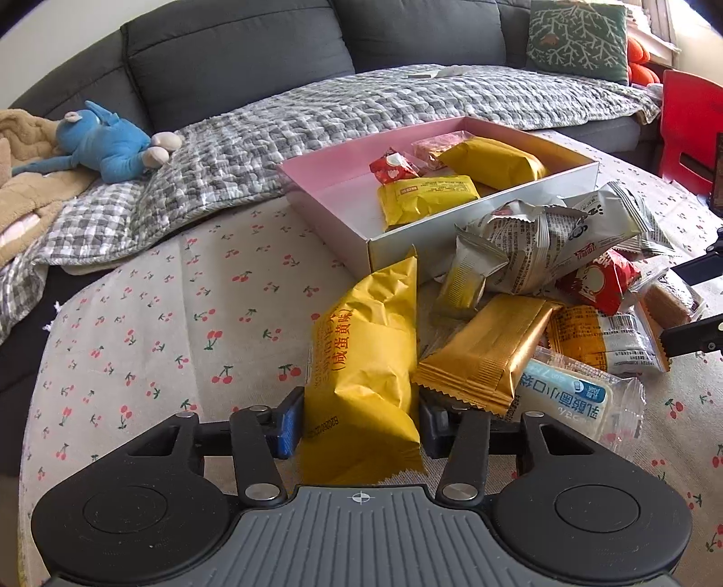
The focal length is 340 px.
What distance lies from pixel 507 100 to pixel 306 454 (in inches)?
21.73

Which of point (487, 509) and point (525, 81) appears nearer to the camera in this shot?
point (487, 509)

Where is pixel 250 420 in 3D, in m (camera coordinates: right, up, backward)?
(-0.032, -0.031, -0.090)

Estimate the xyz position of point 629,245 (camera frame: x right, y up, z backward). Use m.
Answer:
(0.179, 0.045, -0.170)

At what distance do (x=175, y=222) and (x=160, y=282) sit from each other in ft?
0.267

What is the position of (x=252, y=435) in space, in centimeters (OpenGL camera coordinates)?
(-2.9, -3.2, -8.2)

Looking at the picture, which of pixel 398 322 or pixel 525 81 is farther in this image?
pixel 525 81

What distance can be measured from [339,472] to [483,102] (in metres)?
0.509

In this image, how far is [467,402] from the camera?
11.5cm

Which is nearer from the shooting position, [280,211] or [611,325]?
[611,325]

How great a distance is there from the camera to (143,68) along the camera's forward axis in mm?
542

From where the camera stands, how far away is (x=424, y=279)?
21.5 cm

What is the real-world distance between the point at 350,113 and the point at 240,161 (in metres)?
0.156

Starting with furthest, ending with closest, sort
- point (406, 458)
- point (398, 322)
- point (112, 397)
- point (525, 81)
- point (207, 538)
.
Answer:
point (525, 81) > point (112, 397) > point (398, 322) > point (406, 458) > point (207, 538)

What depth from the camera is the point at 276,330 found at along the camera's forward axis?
21.6 centimetres

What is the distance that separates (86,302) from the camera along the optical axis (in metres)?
0.283

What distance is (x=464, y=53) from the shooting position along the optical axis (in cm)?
78.7

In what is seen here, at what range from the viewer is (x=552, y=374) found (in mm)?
134

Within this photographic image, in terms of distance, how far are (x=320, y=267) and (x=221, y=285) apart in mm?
84

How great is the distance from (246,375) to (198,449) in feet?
0.394

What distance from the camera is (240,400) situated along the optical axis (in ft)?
0.593

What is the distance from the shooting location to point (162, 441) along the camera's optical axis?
7.5 centimetres

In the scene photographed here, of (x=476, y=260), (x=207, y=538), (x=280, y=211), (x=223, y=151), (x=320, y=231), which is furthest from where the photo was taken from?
(x=223, y=151)
